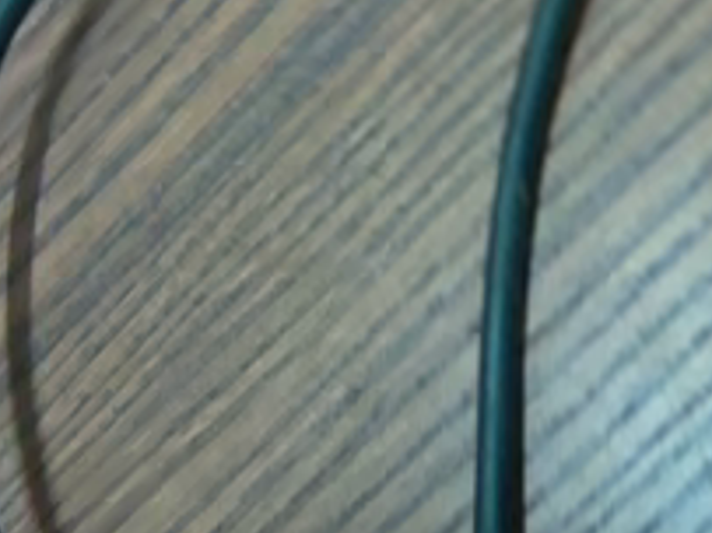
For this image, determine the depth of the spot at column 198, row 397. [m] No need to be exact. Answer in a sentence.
The spot at column 198, row 397 has a depth from the camera of 0.14 metres.

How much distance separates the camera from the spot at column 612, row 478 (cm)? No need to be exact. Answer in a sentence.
The range from the camera to the spot at column 612, row 478 is 11 centimetres.

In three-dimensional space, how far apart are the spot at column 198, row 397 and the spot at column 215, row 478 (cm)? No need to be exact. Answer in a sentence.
The distance of the spot at column 198, row 397 from the spot at column 215, row 478 is about 1 centimetre.

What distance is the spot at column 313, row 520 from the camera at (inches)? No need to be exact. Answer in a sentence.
The depth of the spot at column 313, row 520 is 5 inches.

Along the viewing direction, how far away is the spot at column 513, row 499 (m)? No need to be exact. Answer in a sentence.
Looking through the camera, the spot at column 513, row 499 is about 0.12 metres away.

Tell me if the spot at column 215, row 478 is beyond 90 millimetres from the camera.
yes

